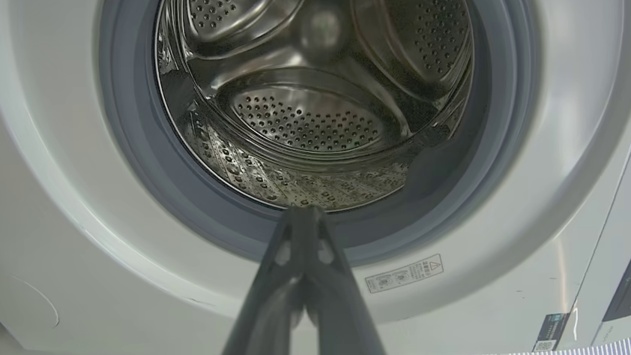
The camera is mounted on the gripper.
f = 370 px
I want to know how far the drum at (x=313, y=85) is from the camera. 69.3 cm.
What's the length of the vector from the drum at (x=313, y=85) to the point at (x=247, y=157)? 18.6 cm.
Estimate how far from the lens the point at (x=53, y=32) is. 28.9 cm.
How far off is the point at (x=616, y=326) from whoever took this picture? 39.2 cm.
Assess if the point at (x=52, y=302) is at a larger distance from the camera than the point at (x=19, y=56). Yes.
Where along the depth axis is the point at (x=157, y=150), counting from the camera? 34.9 cm.
Check whether the distance from the camera to the point at (x=247, y=157) exceeds 100 cm. No.
Find the depth of the point at (x=33, y=248). 38.5 cm.
